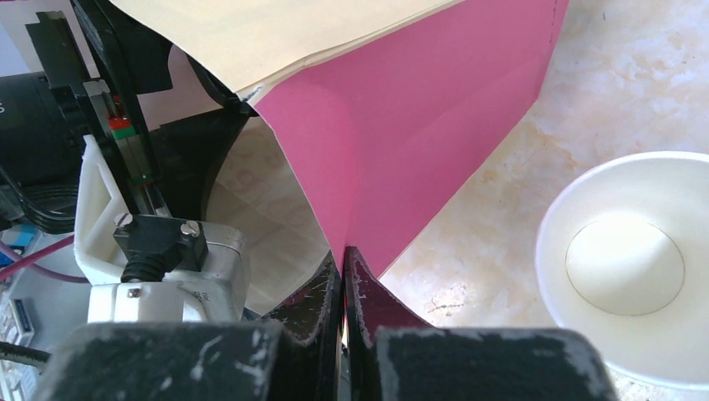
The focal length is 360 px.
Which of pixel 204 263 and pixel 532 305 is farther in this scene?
pixel 532 305

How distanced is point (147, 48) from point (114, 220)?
0.064 m

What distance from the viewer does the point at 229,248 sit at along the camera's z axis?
12.5 centimetres

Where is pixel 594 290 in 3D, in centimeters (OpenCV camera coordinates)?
(15.4, 5.6, 23.1)

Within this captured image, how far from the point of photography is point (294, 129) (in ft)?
0.303

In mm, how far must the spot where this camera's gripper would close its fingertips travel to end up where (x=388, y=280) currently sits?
200

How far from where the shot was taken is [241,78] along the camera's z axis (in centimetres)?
8.2

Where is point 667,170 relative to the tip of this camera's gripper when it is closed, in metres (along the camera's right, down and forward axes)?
(0.136, -0.034, 0.002)

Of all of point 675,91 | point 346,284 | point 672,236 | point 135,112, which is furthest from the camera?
point 675,91

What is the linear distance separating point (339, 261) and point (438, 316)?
0.220 m

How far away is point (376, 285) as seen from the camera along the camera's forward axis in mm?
100

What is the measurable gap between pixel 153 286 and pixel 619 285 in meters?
0.257

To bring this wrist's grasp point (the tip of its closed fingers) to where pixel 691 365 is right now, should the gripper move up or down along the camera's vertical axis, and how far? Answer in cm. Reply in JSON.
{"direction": "down", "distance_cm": 4.3}

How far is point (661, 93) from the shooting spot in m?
0.259

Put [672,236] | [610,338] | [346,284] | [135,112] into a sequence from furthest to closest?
[672,236] > [610,338] > [135,112] > [346,284]

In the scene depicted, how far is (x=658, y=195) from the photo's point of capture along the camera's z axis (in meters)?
0.180

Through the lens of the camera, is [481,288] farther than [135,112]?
Yes

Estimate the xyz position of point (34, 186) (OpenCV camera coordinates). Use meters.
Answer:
(-0.126, -0.006, 0.140)

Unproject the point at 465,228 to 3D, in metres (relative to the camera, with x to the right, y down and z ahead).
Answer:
(0.096, 0.022, 0.313)

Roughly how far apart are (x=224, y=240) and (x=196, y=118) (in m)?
0.163

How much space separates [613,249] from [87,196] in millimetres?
279

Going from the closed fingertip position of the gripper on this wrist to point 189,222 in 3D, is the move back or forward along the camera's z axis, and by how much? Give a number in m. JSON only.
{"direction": "back", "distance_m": 0.031}

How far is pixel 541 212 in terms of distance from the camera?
286 mm

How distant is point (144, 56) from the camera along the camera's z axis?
0.431ft

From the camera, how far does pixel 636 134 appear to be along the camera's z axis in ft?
0.863

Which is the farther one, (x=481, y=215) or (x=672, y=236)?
(x=481, y=215)

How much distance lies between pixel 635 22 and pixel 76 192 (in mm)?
378
